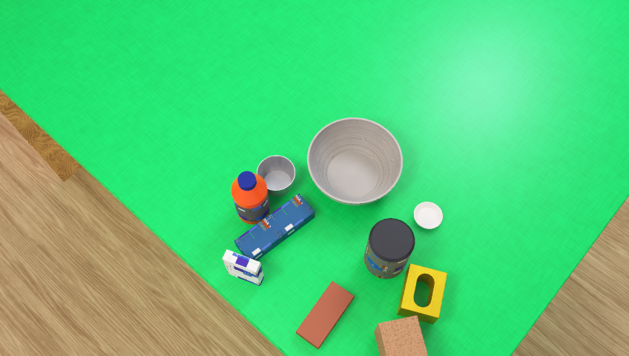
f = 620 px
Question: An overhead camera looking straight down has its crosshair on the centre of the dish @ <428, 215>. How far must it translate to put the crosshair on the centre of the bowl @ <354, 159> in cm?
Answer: 15.7

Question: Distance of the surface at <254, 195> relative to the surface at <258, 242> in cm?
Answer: 9.5

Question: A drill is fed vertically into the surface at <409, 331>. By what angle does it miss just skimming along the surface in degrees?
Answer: 90

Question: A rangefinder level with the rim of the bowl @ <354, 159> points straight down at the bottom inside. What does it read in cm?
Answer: 6.3

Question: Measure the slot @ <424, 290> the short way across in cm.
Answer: 2.9

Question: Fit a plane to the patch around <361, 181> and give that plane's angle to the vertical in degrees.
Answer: 90

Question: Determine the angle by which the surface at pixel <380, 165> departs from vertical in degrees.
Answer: 42

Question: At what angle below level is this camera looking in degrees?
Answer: 66

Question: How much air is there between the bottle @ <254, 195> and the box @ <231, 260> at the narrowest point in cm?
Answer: 8.0

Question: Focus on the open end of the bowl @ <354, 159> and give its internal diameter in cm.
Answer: 16.3

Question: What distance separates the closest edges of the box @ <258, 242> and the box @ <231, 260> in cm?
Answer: 1.1

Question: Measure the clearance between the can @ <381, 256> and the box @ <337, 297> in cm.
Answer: 5.2

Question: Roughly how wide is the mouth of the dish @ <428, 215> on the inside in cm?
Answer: 5.0

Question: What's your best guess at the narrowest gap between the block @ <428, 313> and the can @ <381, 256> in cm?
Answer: 0.5

